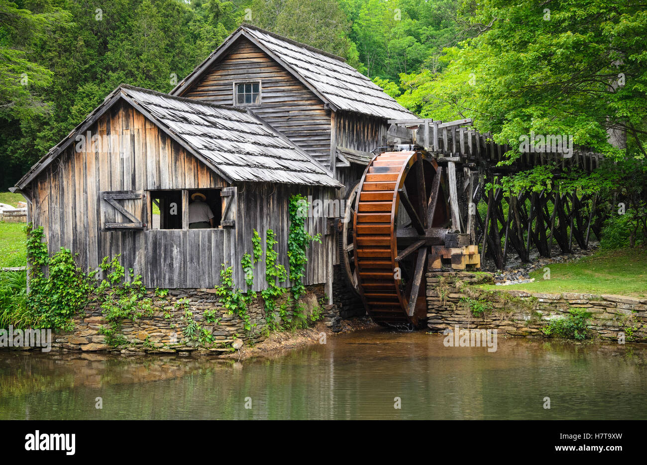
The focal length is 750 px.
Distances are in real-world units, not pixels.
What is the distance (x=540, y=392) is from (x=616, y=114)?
8653 mm

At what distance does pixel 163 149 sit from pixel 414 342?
6.17 m

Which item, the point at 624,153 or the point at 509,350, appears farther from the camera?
the point at 624,153

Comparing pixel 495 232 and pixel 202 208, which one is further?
pixel 495 232

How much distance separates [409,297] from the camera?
55.9 feet

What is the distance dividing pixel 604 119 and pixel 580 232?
8.17 metres

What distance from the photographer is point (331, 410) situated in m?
9.38

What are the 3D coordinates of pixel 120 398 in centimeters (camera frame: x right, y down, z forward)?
(-278, 227, 1027)

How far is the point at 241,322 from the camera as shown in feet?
44.7

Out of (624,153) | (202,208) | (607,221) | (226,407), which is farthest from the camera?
(607,221)

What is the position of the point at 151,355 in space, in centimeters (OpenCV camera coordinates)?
(-314, 224, 1373)

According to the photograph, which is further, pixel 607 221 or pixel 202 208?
pixel 607 221

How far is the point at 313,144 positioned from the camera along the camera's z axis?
1708 cm

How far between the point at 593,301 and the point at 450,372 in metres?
4.18

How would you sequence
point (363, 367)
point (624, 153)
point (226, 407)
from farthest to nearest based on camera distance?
point (624, 153) > point (363, 367) > point (226, 407)

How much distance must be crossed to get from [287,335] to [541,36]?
8634 mm

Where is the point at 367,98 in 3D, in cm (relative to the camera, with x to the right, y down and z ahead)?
(115, -349, 1955)

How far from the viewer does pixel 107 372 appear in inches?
485

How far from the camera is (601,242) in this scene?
23656 mm

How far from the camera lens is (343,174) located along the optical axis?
57.3 feet

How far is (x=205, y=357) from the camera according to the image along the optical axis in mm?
13344

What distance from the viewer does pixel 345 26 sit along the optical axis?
132ft

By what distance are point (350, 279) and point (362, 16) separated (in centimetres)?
3479
